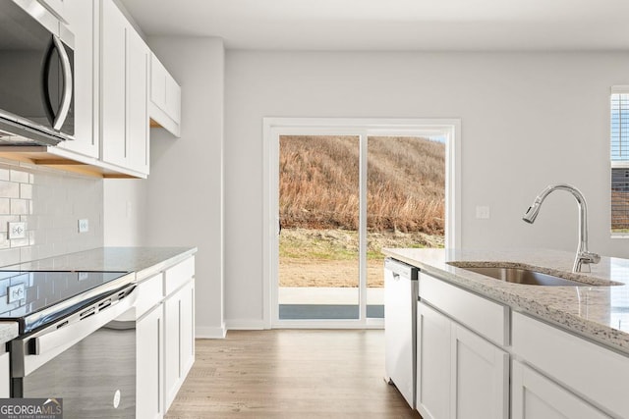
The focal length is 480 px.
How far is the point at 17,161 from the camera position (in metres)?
2.15

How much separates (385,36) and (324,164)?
129cm

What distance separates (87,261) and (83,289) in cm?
94

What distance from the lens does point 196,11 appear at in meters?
3.70

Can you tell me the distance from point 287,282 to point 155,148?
1.75 m

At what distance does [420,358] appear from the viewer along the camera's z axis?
8.05 feet

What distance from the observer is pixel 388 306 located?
3.07 metres

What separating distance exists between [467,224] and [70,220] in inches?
136

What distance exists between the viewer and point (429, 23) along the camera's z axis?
12.9ft

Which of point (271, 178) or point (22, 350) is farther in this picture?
point (271, 178)

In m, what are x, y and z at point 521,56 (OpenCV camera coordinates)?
(2.01, -1.49, 4.62)

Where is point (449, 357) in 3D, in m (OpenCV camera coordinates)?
(0.58, 0.63, 2.04)

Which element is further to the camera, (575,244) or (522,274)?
(575,244)

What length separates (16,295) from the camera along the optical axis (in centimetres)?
132

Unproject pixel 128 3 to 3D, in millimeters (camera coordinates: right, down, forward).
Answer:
(-1399, -1550, 3576)

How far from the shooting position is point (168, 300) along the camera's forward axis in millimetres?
2498

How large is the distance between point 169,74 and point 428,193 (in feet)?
8.73

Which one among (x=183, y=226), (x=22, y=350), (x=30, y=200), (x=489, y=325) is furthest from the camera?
(x=183, y=226)

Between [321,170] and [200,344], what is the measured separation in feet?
6.39

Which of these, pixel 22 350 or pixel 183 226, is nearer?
pixel 22 350

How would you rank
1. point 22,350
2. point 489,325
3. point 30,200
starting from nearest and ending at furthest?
1. point 22,350
2. point 489,325
3. point 30,200

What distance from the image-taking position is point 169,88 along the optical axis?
378 centimetres

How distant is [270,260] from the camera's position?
457 centimetres
